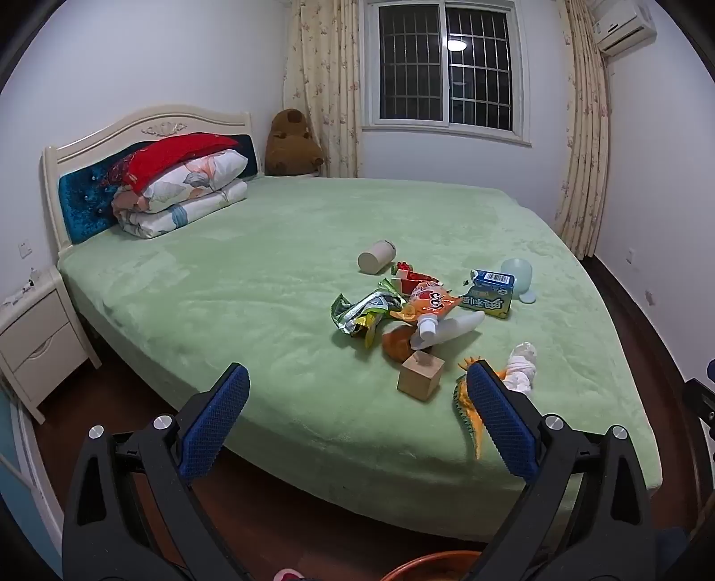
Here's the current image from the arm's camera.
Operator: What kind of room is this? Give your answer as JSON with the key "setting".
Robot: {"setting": "bedroom"}
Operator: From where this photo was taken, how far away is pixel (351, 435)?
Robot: about 249 mm
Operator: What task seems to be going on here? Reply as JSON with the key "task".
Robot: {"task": "picking up scattered small items with a gripper"}
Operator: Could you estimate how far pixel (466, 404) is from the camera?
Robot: about 229 mm
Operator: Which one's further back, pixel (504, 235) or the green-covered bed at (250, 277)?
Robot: pixel (504, 235)
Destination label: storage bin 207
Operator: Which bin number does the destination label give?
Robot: The label gives bin number 207.
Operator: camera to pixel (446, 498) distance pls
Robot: about 229 mm
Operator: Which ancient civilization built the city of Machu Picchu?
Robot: The Inca civilization built Machu Picchu.
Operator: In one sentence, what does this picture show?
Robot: A two-fingered gripper with blue pads faces a bed with a pale green cover, on which assorted small items such as snack packets, a wooden block and a toy are scattered, with folded bedding near the headboard.
